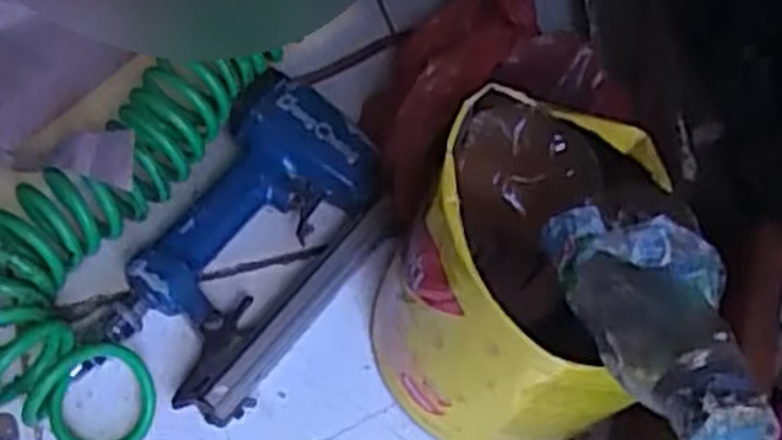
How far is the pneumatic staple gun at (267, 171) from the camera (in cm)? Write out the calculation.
Edges: (374, 150), (173, 402)
Physical size ≈ 19.6 cm
Size in the image = √((374 − 173)² + (402 − 150)²) = 322 px
Focal length ≈ 950 px
Depth = focal length × physical size / size in the image = 950 × 19.6 / 322 = 57.8 cm
